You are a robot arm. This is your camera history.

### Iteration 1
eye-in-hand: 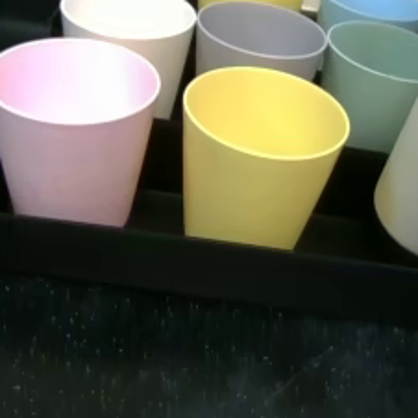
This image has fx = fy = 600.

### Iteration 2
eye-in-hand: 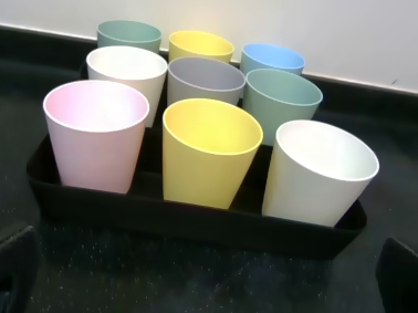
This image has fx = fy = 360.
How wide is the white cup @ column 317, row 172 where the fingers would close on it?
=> 7.0 cm
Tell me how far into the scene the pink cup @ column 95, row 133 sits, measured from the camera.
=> 24.9 cm
